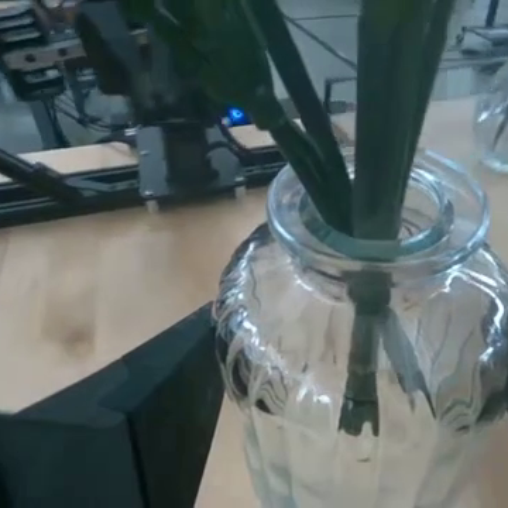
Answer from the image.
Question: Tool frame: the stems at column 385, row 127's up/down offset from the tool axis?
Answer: 49 millimetres up.

